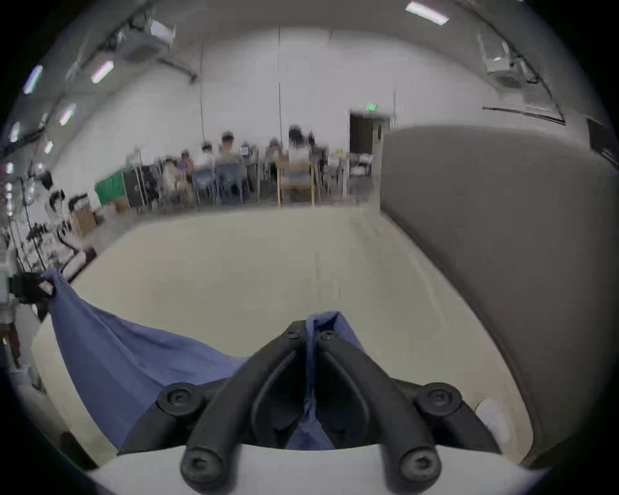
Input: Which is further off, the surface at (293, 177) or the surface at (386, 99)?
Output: My answer is the surface at (386, 99).
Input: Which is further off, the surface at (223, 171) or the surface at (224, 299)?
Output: My answer is the surface at (223, 171).
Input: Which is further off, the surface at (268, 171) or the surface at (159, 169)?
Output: My answer is the surface at (268, 171).
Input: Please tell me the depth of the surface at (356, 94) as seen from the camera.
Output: It's about 14.1 feet away.
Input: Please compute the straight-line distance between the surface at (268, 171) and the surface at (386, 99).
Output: Close to 15.0 feet.
